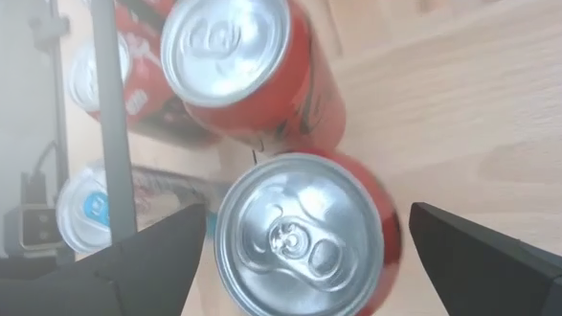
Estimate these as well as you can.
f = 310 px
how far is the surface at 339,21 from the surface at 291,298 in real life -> 10.1 inches
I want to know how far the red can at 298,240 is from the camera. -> 3.8 inches
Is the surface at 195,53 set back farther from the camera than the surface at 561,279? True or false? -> True
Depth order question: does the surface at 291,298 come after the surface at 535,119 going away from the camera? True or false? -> False
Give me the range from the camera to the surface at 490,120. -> 7.6 inches
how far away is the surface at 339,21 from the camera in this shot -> 11.1 inches
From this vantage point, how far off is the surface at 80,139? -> 14.2 inches
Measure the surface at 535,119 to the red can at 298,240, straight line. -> 7.1 inches
